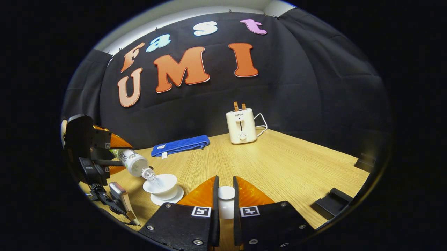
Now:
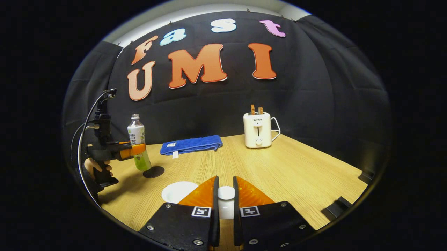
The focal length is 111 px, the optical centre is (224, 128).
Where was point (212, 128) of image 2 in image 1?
[200, 128]
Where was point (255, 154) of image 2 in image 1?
[240, 150]
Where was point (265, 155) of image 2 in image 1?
[250, 150]
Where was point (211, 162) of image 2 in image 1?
[196, 159]
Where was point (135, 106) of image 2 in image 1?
[126, 112]
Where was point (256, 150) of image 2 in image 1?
[242, 145]
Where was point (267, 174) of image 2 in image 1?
[249, 167]
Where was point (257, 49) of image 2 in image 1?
[238, 48]
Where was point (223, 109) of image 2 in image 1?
[208, 109]
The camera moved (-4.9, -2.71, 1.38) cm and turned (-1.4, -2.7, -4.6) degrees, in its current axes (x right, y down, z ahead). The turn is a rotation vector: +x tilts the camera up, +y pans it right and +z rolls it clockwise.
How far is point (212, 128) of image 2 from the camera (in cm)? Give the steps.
Same point in image 1: (200, 128)
Lens distortion: small
With the camera's turn undone = (200, 128) rotated by (1.4, 2.7, 4.6) degrees = (206, 124)
Shift in x = 206 - 212 = -6 px, too small to triangulate
Estimated depth ~ 71.8 cm
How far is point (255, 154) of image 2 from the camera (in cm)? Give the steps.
Same point in image 1: (240, 150)
Lens distortion: too large to triangulate
Estimated depth ~ 43.0 cm
